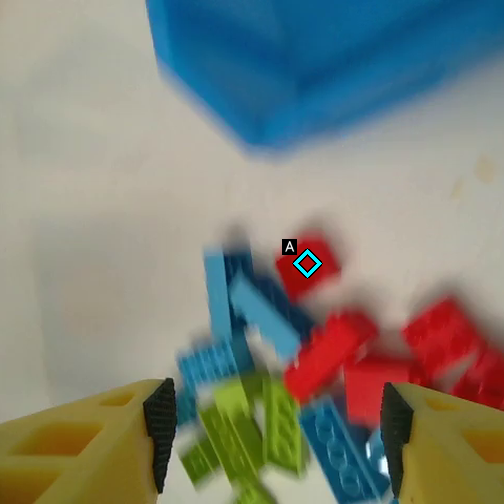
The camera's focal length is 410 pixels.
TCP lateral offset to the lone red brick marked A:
right by 1.9 cm
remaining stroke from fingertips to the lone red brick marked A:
16.4 cm
